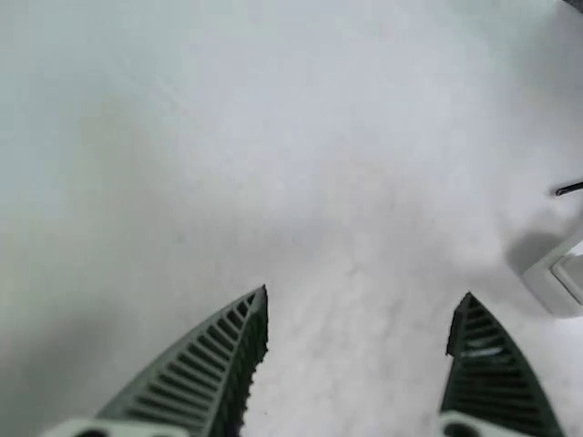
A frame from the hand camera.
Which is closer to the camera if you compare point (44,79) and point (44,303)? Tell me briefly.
Point (44,303), by the look of it.
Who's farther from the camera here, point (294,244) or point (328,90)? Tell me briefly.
Probably point (328,90).
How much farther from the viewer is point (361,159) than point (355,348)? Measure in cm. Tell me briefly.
Approximately 3.9 cm.
